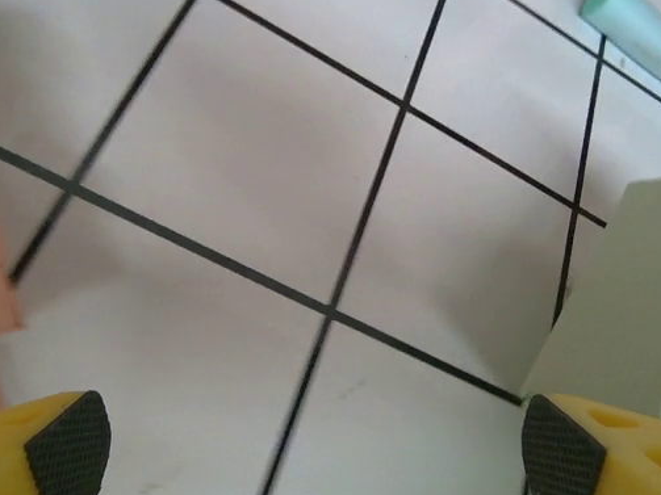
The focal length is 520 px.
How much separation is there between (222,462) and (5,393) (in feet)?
0.22

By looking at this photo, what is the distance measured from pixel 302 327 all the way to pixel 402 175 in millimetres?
79

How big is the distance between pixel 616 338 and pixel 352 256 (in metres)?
0.09

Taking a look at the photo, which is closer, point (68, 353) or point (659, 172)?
point (68, 353)

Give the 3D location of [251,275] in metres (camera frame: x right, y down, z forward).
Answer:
(-0.028, 0.010, 0.184)

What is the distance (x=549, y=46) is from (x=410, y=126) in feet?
0.37

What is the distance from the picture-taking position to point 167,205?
7.03 inches

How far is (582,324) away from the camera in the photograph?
0.565 ft

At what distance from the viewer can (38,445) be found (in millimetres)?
72

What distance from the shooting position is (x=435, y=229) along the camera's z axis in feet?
0.72

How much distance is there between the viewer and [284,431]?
6.92 inches

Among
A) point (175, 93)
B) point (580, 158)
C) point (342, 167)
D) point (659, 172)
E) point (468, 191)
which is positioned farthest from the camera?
point (659, 172)

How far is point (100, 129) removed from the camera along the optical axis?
0.575ft

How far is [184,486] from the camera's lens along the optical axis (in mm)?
160

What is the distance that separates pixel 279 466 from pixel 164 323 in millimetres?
60

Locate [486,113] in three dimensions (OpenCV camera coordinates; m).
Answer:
(0.074, -0.064, 0.248)

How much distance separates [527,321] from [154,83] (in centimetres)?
18.0

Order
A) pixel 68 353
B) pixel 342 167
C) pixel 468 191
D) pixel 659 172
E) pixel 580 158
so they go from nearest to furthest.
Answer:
pixel 68 353 → pixel 342 167 → pixel 468 191 → pixel 580 158 → pixel 659 172

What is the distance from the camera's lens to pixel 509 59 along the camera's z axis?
0.866 feet

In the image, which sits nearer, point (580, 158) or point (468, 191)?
point (468, 191)

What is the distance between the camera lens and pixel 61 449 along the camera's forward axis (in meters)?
0.08

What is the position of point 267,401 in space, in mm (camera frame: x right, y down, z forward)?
(-21, 52, 176)
